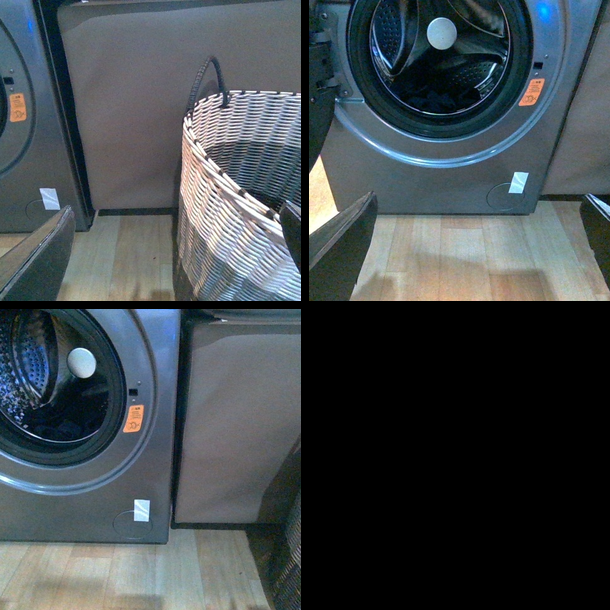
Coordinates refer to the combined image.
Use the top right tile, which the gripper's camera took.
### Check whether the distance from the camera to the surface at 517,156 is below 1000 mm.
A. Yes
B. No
A.

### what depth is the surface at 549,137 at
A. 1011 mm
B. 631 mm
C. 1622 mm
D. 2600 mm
B.

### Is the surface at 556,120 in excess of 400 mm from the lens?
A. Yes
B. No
A.

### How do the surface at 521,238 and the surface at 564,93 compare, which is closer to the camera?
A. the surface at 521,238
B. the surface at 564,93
B.

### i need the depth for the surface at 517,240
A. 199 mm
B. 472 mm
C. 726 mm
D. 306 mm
C.

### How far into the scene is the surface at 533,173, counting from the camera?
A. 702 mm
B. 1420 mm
A.

